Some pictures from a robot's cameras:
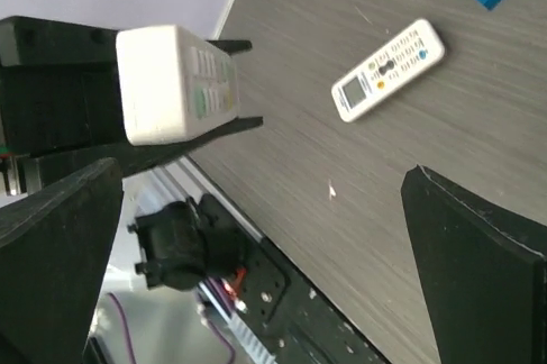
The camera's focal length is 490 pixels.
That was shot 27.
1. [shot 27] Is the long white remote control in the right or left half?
right
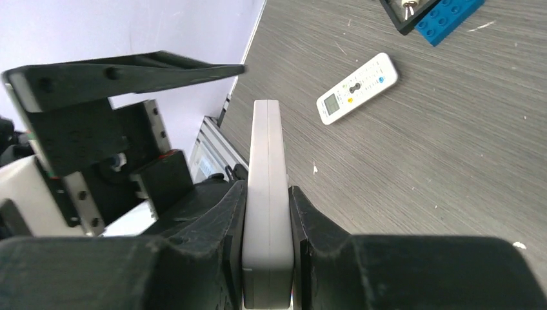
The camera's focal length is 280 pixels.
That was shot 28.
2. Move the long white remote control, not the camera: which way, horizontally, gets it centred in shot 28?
left
